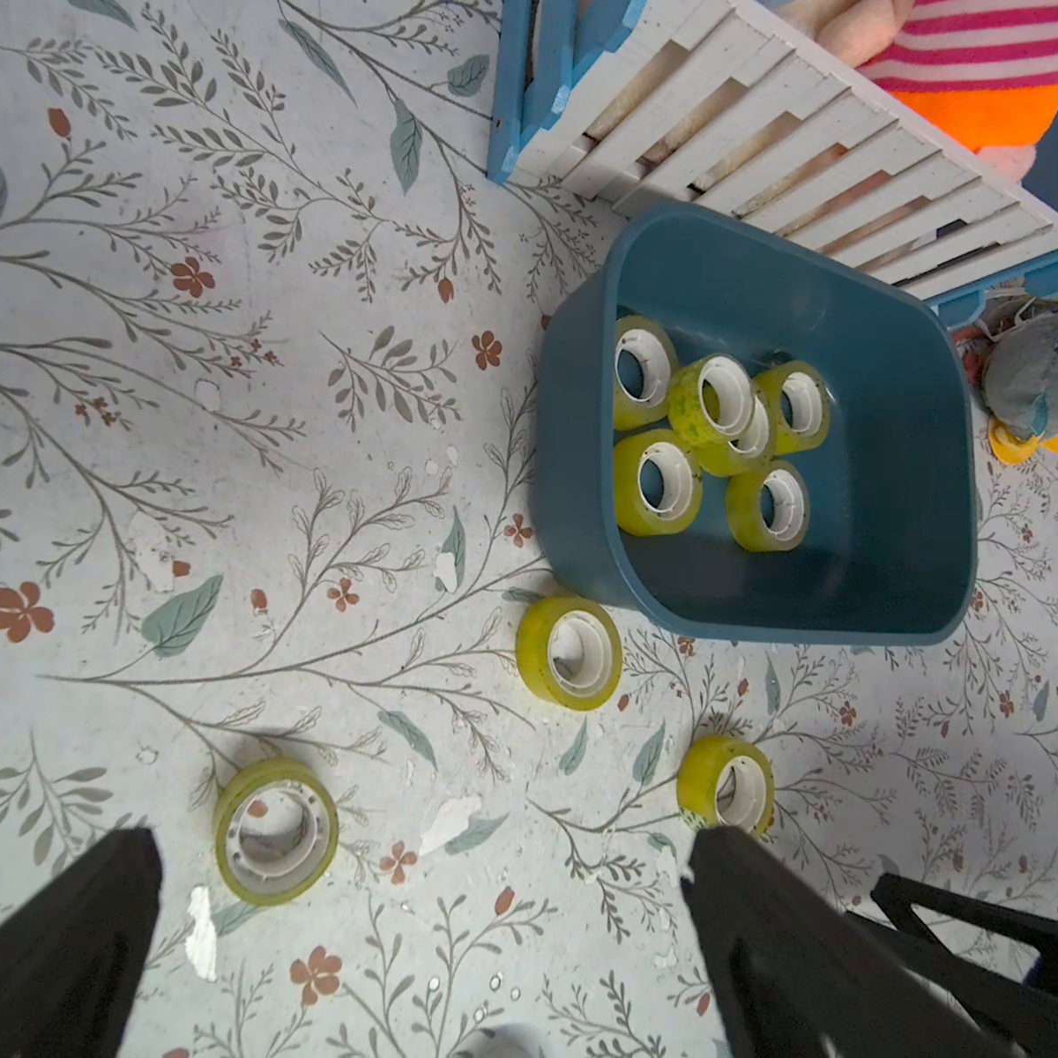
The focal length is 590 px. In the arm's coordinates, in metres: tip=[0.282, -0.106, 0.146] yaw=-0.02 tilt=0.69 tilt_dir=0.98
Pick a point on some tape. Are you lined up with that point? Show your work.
Tape: pixel (279, 824)
Where the gripper would land if lowered straight down: (286, 698)
Gap right in the image ≈ -0.002 m
Gap up in the image ≈ -0.043 m
Image right, in the arm's axes = (cos(yaw), sin(yaw)) = (cos(-0.02), sin(-0.02)) = (1.000, -0.020)
Image up, in the arm's axes = (-sin(yaw), cos(yaw)) = (0.020, 1.000)
Move = gap right × image right + gap up × image up = -0.002 × (1.000, -0.020) + (-0.043) × (0.020, 1.000) = (-0.003, -0.043) m
Goal = tip + move = (0.282, -0.106) + (-0.003, -0.043) = (0.279, -0.149) m
Distance to move = √((-0.003)² + (-0.043)²) = 0.043 m
Lined up (within 0.02 m)? 0.043 ≥ 0.02, so no
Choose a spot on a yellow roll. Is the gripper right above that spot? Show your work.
Yellow roll: pixel (725, 784)
Where the gripper would land if lowered straight down: (286, 698)
Gap right in the image ≈ 0.236 m
Gap up in the image ≈ -0.060 m
Image right, in the arm's axes = (cos(yaw), sin(yaw)) = (cos(-0.02), sin(-0.02)) = (1.000, -0.020)
Image up, in the arm's axes = (-sin(yaw), cos(yaw)) = (0.020, 1.000)
Move = gap right × image right + gap up × image up = 0.236 × (1.000, -0.020) + (-0.060) × (0.020, 1.000) = (0.235, -0.065) m
Goal = tip + move = (0.282, -0.106) + (0.235, -0.065) = (0.517, -0.171) m
Distance to move = √(0.235² + (-0.065)²) = 0.244 m
Lined up (within 0.02 m)? 0.244 ≥ 0.02, so no
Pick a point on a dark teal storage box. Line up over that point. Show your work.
Dark teal storage box: pixel (742, 295)
Where the gripper would land if lowered straight down: (286, 698)
Gap right in the image ≈ 0.217 m
Gap up in the image ≈ 0.178 m
Image right, in the arm's axes = (cos(yaw), sin(yaw)) = (cos(-0.02), sin(-0.02)) = (1.000, -0.020)
Image up, in the arm's axes = (-sin(yaw), cos(yaw)) = (0.020, 1.000)
Move = gap right × image right + gap up × image up = 0.217 × (1.000, -0.020) + 0.178 × (0.020, 1.000) = (0.221, 0.174) m
Goal = tip + move = (0.282, -0.106) + (0.221, 0.174) = (0.503, 0.068) m
Distance to move = √(0.221² + 0.174²) = 0.281 m
Already lined up (within 0.02 m)? 0.281 ≥ 0.02, so no
